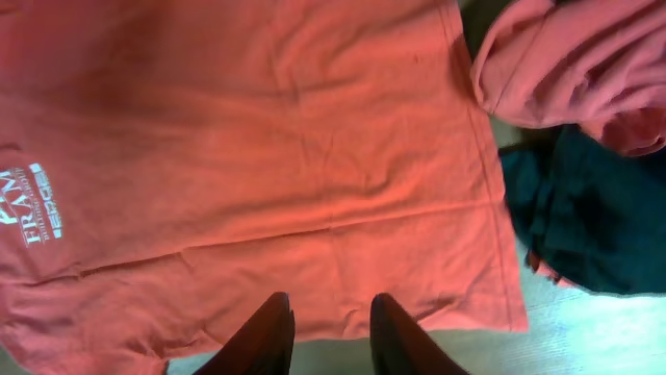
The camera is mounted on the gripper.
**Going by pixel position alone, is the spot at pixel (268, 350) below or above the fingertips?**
In the image, the spot at pixel (268, 350) is below the fingertips.

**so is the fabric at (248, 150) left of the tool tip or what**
Yes

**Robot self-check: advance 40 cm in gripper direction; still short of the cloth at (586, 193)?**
No

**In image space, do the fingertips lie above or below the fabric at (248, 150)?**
In the image, the fingertips are below the fabric at (248, 150).

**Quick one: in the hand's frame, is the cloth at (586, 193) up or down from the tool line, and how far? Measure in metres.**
Move the gripper 0.044 m down.

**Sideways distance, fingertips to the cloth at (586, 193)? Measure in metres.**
0.203 m right.

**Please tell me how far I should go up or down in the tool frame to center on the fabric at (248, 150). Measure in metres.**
It's 0.043 m down.

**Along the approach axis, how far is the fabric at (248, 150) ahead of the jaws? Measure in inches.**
Around 10.6 in forward.

